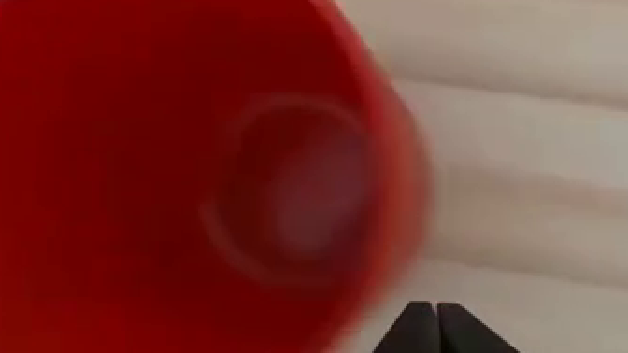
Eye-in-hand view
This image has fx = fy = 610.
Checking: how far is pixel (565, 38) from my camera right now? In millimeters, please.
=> 170 mm
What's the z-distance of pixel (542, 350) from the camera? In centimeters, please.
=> 16.7 cm
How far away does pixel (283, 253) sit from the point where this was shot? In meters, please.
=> 0.189 m
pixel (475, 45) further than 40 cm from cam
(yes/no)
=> No
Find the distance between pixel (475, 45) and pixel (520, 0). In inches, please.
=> 0.7 in
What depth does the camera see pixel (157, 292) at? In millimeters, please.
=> 153 mm
